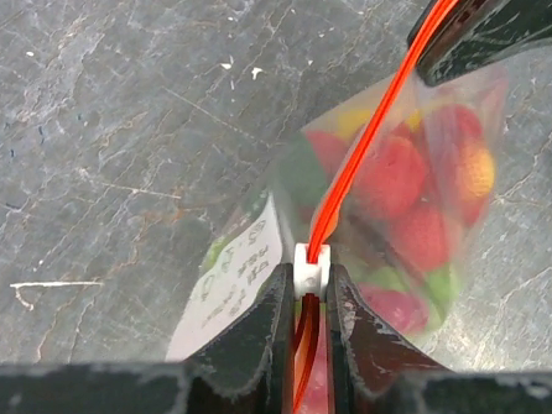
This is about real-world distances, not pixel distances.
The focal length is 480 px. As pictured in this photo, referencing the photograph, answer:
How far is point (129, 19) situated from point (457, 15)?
0.36 metres

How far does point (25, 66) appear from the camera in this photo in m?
0.41

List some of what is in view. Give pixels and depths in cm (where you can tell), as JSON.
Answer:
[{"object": "white slider", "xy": [312, 271], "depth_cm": 12.5}, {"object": "zipper", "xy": [374, 125]}]

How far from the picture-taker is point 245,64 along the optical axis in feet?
1.33

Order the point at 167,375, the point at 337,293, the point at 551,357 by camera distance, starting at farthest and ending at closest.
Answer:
1. the point at 551,357
2. the point at 337,293
3. the point at 167,375

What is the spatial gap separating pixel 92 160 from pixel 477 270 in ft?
1.06

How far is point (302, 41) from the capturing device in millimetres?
409

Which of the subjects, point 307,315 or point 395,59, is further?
point 395,59

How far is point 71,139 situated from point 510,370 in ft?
1.31

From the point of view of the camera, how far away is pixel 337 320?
9.8 centimetres

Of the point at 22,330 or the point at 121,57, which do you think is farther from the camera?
the point at 121,57

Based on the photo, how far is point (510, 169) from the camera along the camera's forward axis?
0.39 m

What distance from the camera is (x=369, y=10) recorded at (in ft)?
1.35

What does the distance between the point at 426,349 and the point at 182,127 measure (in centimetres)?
26.5

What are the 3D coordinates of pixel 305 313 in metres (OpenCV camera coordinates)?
(0.008, 0.028, 0.126)

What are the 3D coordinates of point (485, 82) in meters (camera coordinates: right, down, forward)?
(0.179, -0.106, 0.397)

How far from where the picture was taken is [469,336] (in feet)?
1.23

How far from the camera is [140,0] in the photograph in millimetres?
415
